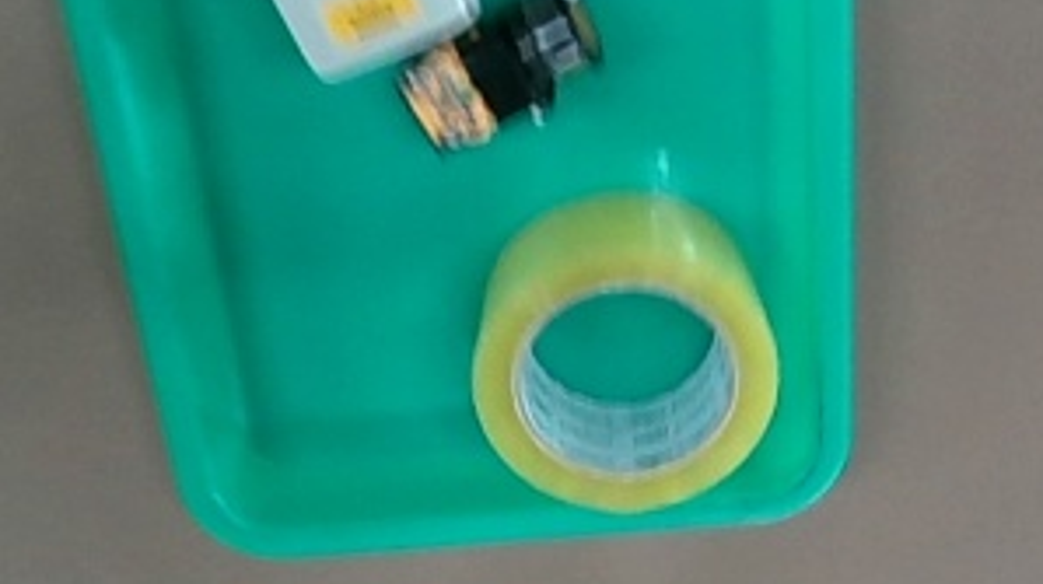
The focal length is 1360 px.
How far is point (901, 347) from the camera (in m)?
0.55
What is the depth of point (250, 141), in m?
0.50
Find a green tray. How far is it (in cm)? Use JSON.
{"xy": [309, 253], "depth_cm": 52.2}
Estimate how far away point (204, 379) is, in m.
0.53
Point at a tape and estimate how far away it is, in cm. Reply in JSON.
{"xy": [617, 456], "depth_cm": 51.8}
